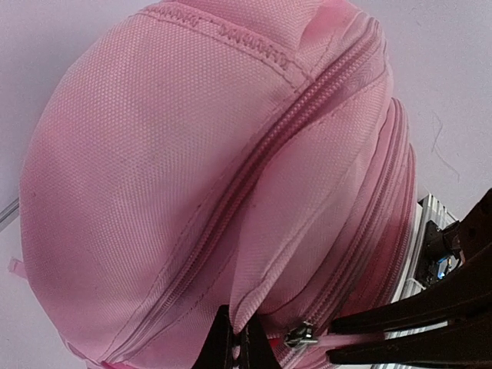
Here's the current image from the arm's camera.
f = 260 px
Estimate the distance from the fingertips to the small metal slider at <302, 335>.
Answer:
About 1.0 in straight-line.
